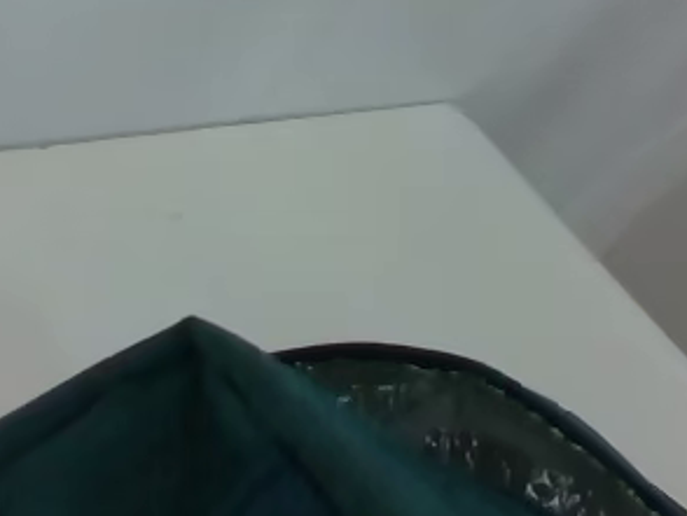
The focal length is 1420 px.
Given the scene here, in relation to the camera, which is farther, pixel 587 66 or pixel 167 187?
pixel 587 66

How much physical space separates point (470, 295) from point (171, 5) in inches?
10.02

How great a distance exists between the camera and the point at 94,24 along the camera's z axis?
51.7 cm

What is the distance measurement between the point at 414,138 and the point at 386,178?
0.066m

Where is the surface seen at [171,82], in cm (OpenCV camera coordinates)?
(-7.3, -7.5, 59.9)

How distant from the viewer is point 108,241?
0.558 metres

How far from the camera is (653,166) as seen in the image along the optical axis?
4.978 ft

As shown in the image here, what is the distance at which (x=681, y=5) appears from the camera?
104.1cm

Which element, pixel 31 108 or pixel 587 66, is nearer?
pixel 31 108

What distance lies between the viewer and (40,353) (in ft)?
1.608

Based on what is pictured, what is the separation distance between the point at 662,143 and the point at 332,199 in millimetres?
815

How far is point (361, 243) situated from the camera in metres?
0.691

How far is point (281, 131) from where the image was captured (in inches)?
27.98

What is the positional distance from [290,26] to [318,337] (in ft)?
0.457

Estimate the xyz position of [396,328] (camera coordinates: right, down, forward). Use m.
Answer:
(0.024, 0.032, 0.659)

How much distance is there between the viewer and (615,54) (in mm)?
1039

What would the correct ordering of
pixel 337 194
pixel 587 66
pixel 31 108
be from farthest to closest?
pixel 587 66, pixel 337 194, pixel 31 108

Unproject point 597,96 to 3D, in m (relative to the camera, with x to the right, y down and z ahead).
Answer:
(0.194, -0.124, 1.109)

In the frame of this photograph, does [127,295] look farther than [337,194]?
No

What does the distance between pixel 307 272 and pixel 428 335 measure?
7.2cm

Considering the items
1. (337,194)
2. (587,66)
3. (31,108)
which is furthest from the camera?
(587,66)

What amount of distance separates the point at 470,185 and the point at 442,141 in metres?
0.034

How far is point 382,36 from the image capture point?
0.713 meters
